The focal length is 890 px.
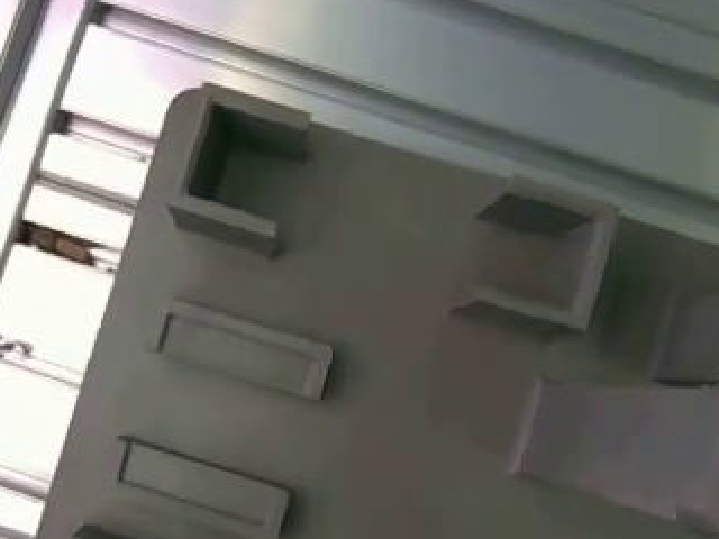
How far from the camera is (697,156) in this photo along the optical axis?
0.323 meters

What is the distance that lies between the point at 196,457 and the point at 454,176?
0.412 ft

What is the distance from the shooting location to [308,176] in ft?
0.981

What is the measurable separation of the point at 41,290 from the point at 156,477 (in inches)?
2.96

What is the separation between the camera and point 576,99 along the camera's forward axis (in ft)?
1.050

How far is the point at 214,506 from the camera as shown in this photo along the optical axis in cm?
27.3

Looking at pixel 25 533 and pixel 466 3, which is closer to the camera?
pixel 25 533

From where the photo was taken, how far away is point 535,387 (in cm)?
29.7

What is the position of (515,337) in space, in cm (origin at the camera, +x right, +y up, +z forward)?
(5.0, -2.3, 30.0)

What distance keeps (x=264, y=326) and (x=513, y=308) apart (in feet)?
0.250

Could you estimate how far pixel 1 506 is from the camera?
0.282 metres

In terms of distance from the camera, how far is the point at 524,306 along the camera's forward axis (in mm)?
262

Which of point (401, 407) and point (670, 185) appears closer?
point (401, 407)

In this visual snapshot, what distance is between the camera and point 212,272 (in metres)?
0.291

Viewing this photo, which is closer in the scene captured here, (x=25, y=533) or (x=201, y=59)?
(x=25, y=533)

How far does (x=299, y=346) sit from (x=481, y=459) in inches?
2.79

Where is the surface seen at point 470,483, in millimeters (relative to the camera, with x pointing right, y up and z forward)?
(36, -70, 293)

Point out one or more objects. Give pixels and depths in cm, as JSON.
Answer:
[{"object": "grey fixture plate", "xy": [425, 466], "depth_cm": 29.2}]
